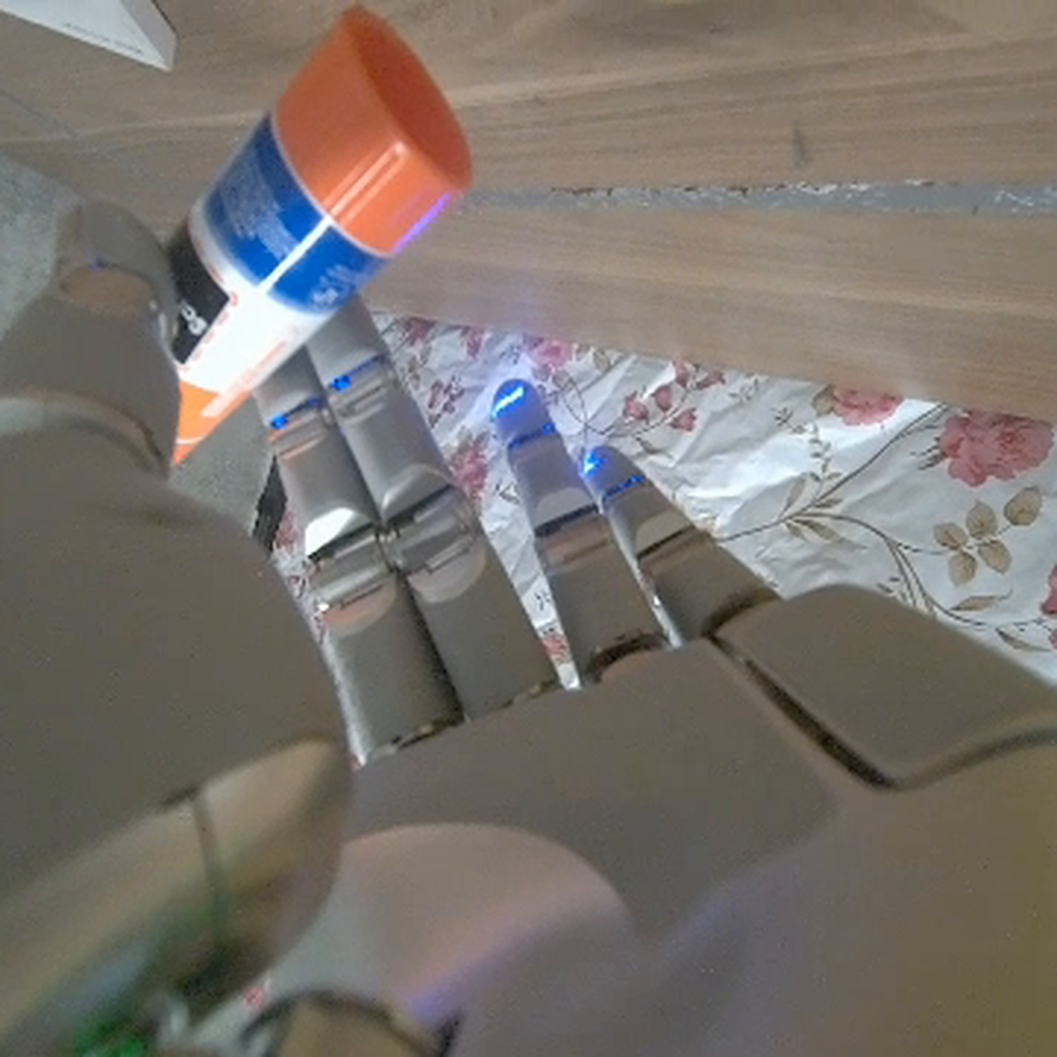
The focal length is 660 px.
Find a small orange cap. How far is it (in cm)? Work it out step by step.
Location: (374, 142)
Opposite edges: (305, 189), (430, 78)
Size in the image = √((430 − 305)² + (189 − 78)²) = 167 px
Physical size ≈ 2.4 cm
Depth = focal length × physical size / size in the image = 660 × 2.4 / 167 = 9.5 cm
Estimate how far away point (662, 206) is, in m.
0.313
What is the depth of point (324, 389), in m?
0.129
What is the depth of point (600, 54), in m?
0.224
